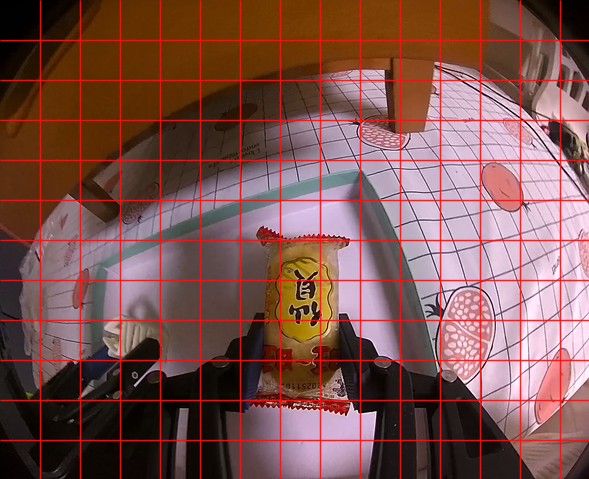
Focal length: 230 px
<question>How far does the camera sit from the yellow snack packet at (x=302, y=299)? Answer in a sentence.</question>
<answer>From where the picture was taken, the yellow snack packet at (x=302, y=299) is about 10.9 centimetres away.</answer>
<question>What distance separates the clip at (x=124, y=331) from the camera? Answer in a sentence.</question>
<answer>From the look of it, the clip at (x=124, y=331) is 13.2 centimetres from the camera.</answer>
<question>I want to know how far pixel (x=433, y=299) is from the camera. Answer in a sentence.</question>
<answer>The scene depth at pixel (x=433, y=299) is 13.4 centimetres.</answer>
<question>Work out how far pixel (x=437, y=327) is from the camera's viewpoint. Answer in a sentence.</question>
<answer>The camera is separated from pixel (x=437, y=327) by 12.6 centimetres.</answer>
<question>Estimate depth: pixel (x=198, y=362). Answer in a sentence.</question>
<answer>The picture puts pixel (x=198, y=362) at a depth of 15.3 centimetres.</answer>
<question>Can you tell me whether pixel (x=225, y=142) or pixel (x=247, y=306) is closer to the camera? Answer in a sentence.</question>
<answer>In the comparison between pixel (x=225, y=142) and pixel (x=247, y=306), the closer to the camera is pixel (x=247, y=306).</answer>
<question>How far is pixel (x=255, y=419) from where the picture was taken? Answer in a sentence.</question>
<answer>In camera coordinates, pixel (x=255, y=419) has a depth of 12.9 centimetres.</answer>
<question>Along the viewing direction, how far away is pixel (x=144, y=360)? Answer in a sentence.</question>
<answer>Pixel (x=144, y=360) lies at roughly 11.9 centimetres from the camera.</answer>
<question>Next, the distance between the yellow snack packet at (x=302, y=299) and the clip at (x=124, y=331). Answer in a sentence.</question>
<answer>The straight-line distance between the yellow snack packet at (x=302, y=299) and the clip at (x=124, y=331) is 14.4 centimetres.</answer>
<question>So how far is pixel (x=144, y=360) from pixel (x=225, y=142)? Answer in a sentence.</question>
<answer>Going straight from pixel (x=144, y=360) to pixel (x=225, y=142) covers 26.2 centimetres.</answer>
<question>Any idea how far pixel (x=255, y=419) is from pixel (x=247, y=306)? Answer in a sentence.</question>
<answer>The straight-line distance between pixel (x=255, y=419) and pixel (x=247, y=306) is 8.5 centimetres.</answer>
